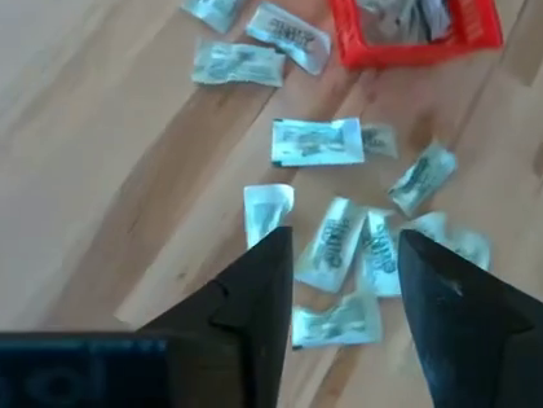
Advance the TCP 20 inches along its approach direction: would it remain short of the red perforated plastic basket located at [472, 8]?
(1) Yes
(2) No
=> 2
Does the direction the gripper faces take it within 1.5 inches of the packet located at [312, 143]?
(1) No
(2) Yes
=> 2
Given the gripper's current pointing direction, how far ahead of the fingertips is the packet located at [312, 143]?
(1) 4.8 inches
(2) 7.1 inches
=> 2
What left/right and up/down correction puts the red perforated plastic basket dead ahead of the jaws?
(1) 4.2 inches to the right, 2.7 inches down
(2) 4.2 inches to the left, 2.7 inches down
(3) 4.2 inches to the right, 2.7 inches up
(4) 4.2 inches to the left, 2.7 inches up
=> 3
